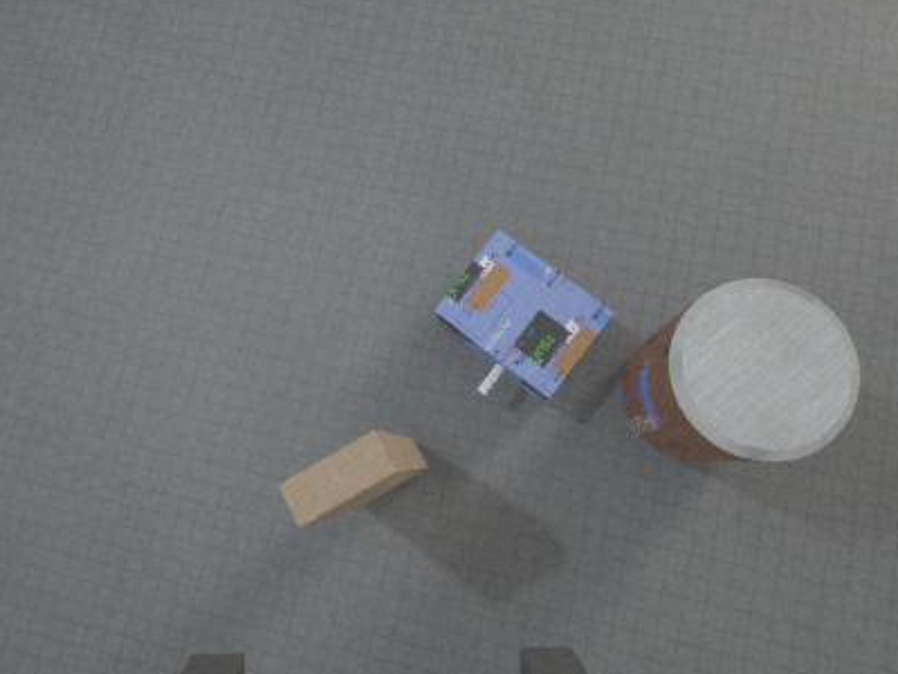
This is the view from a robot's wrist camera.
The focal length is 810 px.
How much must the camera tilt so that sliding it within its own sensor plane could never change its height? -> Approximately 9 degrees.
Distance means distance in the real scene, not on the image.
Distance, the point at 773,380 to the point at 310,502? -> Approximately 16.8 cm.
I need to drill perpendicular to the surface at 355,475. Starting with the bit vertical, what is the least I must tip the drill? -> Approximately 1 degree.
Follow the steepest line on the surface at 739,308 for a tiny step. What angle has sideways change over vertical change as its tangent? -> Approximately 90 degrees.
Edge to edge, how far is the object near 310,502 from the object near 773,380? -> Approximately 10.3 cm.
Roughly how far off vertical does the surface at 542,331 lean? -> Approximately 90 degrees.
